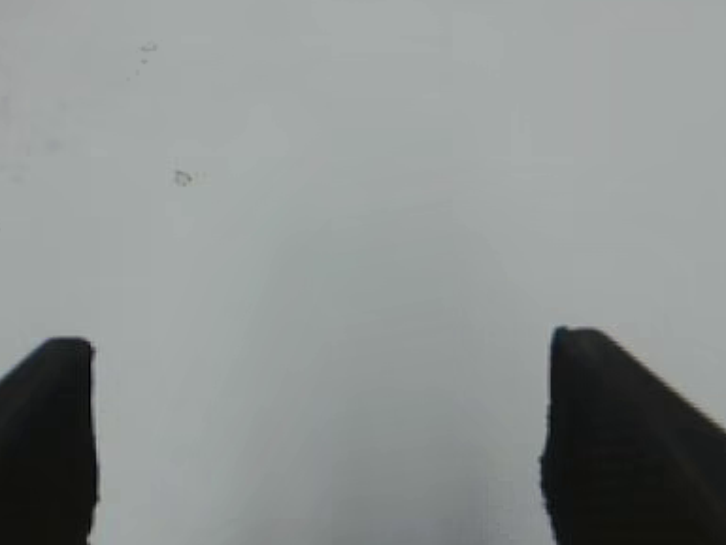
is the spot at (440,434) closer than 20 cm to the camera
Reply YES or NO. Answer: NO
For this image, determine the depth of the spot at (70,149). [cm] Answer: 40.8 cm
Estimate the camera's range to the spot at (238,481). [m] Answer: 0.335 m
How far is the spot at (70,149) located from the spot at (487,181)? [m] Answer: 0.188 m
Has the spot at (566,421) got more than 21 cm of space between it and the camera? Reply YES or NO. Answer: NO
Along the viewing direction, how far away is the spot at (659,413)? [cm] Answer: 9.7 cm
